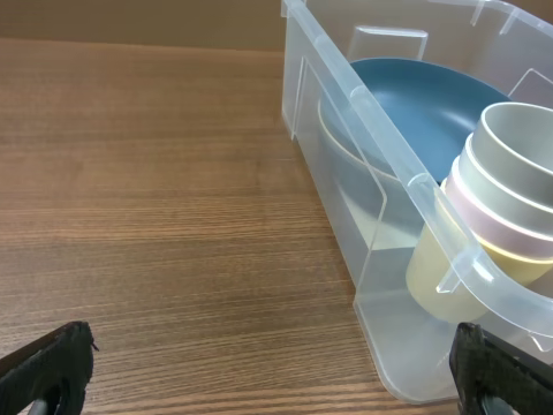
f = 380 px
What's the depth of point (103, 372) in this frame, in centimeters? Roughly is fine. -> Roughly 22 cm from the viewpoint.
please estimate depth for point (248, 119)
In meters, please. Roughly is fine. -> Roughly 0.43 m.
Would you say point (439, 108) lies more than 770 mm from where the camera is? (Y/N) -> N
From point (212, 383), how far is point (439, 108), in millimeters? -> I'd say 352 mm.
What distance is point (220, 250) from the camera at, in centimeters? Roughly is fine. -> 29 cm from the camera.
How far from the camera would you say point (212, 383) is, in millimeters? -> Point (212, 383) sits about 220 mm away.
